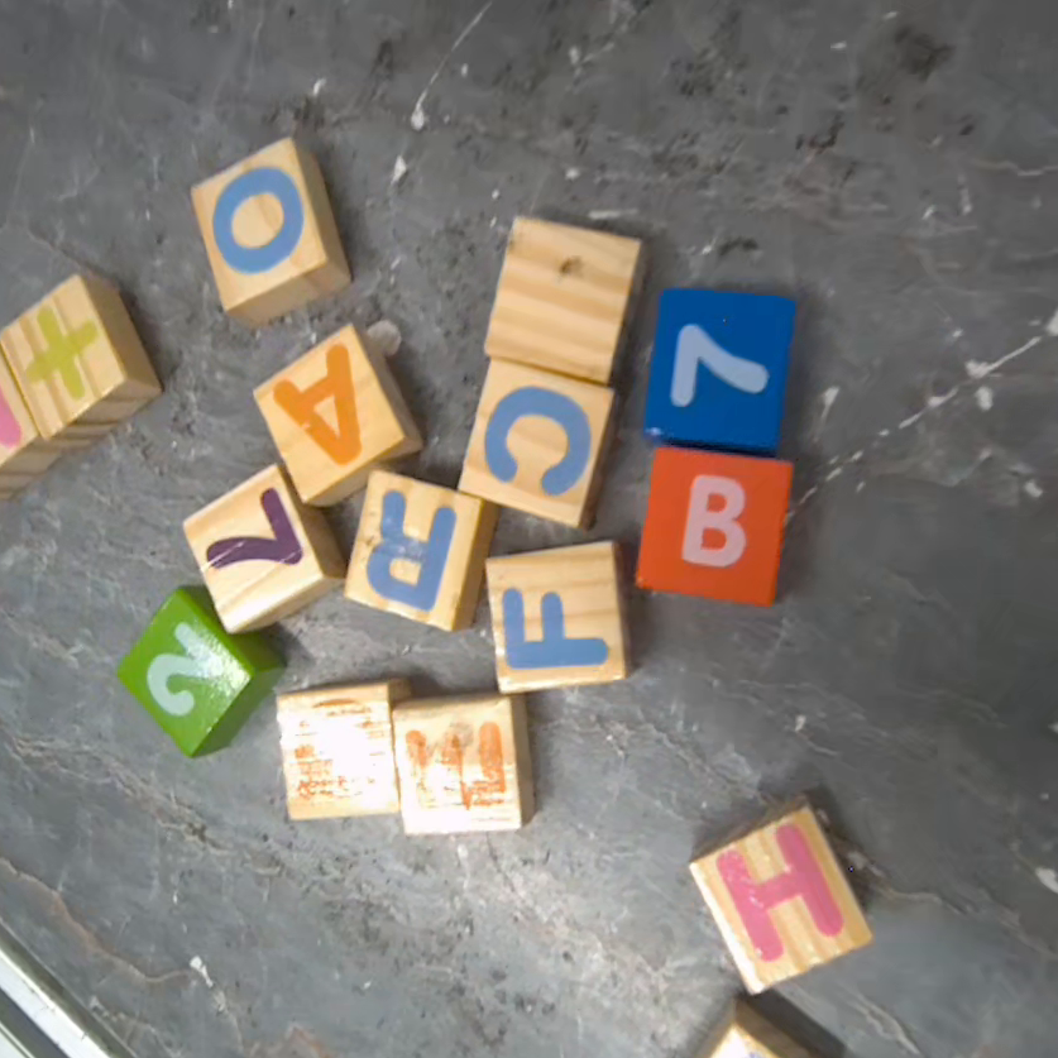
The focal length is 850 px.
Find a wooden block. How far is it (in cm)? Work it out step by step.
Location: (769, 879)
Edges: (719, 927), (839, 870)
Size in pixels = sqrt((839 - 719)^2 + (927 - 870)^2) = 133 px
Physical size: about 2.8 cm
Distance = focal length * physical size / size in pixels = 850 * 2.8 / 133 = 17.9 cm
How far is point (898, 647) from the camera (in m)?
0.191
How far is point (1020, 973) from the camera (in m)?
0.188
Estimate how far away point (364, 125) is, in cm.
21.2
